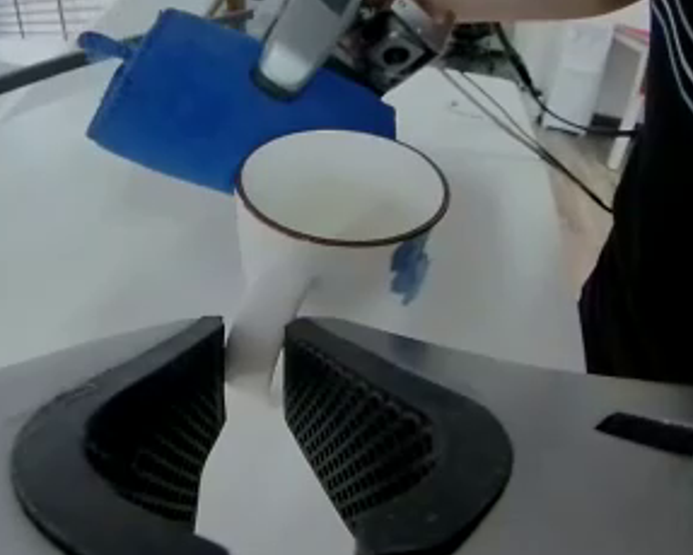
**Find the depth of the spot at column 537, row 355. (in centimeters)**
About 22.0 centimeters

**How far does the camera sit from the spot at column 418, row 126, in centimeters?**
About 43.2 centimeters

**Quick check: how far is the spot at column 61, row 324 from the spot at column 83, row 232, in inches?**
About 3.5 inches

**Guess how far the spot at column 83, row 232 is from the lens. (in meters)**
About 0.235 meters

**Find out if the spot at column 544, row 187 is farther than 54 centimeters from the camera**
No

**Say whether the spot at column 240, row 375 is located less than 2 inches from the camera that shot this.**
No

